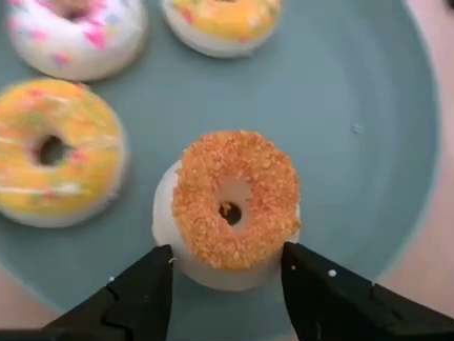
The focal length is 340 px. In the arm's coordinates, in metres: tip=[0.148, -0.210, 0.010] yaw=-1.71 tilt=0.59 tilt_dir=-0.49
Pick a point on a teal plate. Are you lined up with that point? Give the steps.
Teal plate: pixel (331, 89)
Where the gripper would land: (224, 252)
Offset right in the picture ≈ 0.056 m
Offset up in the picture ≈ 0.071 m
Picture right, in the arm's axes = (cos(yaw), sin(yaw)) = (cos(-1.71), sin(-1.71)) = (-0.139, -0.990)
Picture up, in the arm's axes = (-sin(yaw), cos(yaw)) = (0.990, -0.139)
Move = offset right × picture right + offset up × picture up = 0.056 × (-0.139, -0.990) + 0.071 × (0.990, -0.139) = (0.063, -0.065) m
Target = tip + move = (0.148, -0.210) + (0.063, -0.065) = (0.211, -0.275) m
Length of the move = √(0.063² + (-0.065)²) = 0.091 m
Lined up (within 0.02 m)? 0.091 ≥ 0.02, so no
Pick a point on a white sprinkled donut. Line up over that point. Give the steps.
White sprinkled donut: pixel (79, 43)
Where the gripper would land: (224, 252)
Offset right in the picture ≈ -0.051 m
Offset up in the picture ≈ 0.074 m
Picture right, in the arm's axes = (cos(yaw), sin(yaw)) = (cos(-1.71), sin(-1.71)) = (-0.139, -0.990)
Picture up, in the arm's axes = (-sin(yaw), cos(yaw)) = (0.990, -0.139)
Move = offset right × picture right + offset up × picture up = -0.051 × (-0.139, -0.990) + 0.074 × (0.990, -0.139) = (0.080, 0.040) m
Target = tip + move = (0.148, -0.210) + (0.080, 0.040) = (0.228, -0.170) m
Length of the move = √(0.080² + 0.040²) = 0.089 m
Lined up already (within 0.02 m)? 0.089 ≥ 0.02, so no
